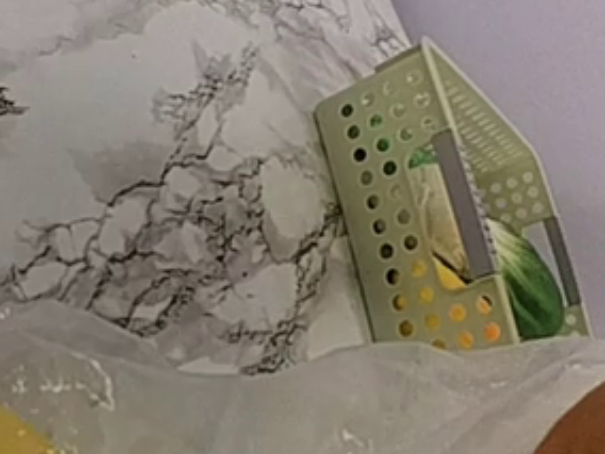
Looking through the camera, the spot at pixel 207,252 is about 29 cm away.
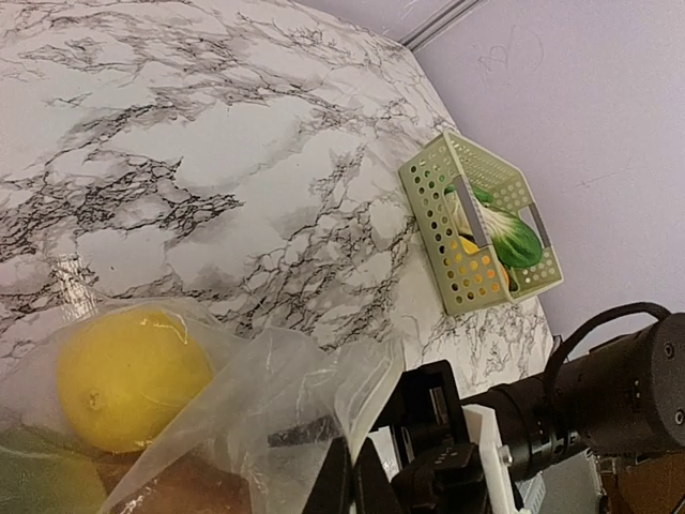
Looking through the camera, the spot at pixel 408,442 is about 15 cm away.
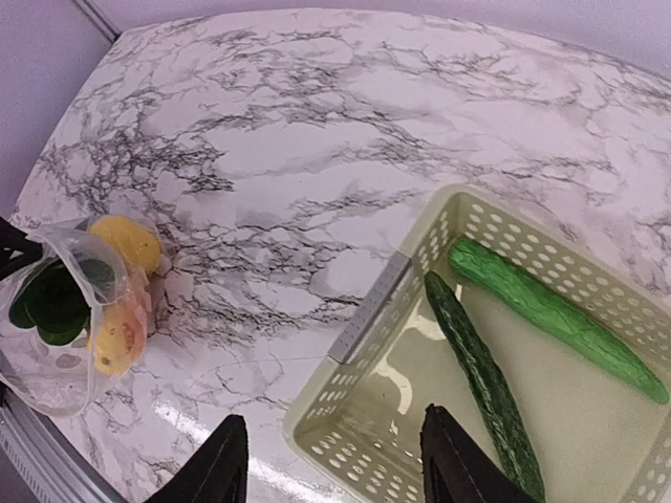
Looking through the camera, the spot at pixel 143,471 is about 31 cm away.
